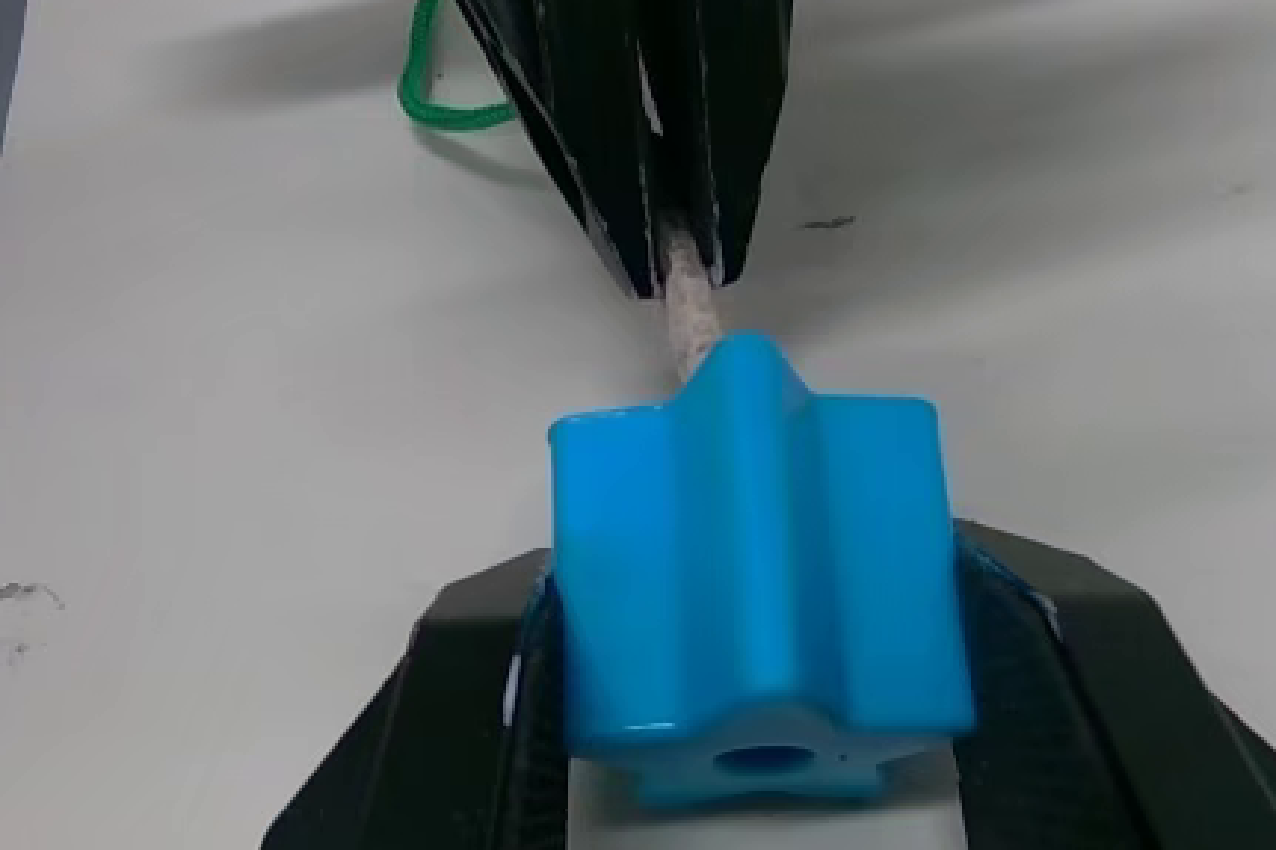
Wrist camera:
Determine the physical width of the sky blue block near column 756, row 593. ~1.2 in.
